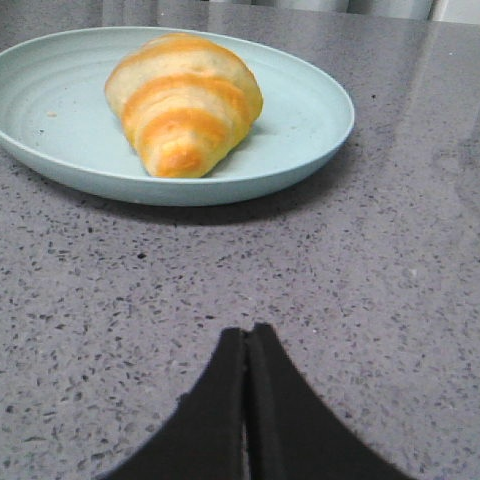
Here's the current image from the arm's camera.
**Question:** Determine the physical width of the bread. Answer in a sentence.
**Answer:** I'd estimate 74 millimeters.

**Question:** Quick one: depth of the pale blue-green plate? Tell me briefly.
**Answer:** Roughly 293 millimeters from the viewpoint.

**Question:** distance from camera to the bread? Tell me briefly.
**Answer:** Maybe 233 millimeters.

